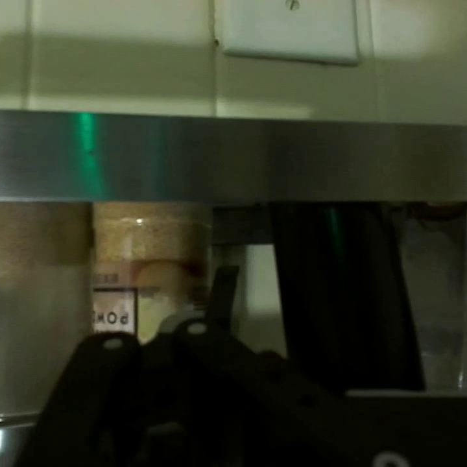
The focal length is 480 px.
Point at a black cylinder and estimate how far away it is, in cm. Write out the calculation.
Location: (346, 298)
Edges: (281, 306), (405, 289)
Span in the image = sqrt((405 - 281)^2 + (306 - 289)^2) = 125 px
Actual span ≈ 3.7 cm
Distance from the camera = focal length * actual span / span in the image = 480 * 3.7 / 125 = 14.2 cm
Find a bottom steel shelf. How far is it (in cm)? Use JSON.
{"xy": [266, 158], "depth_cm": 13.4}
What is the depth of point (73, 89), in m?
0.211
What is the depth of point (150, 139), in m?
0.128
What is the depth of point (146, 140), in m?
0.128
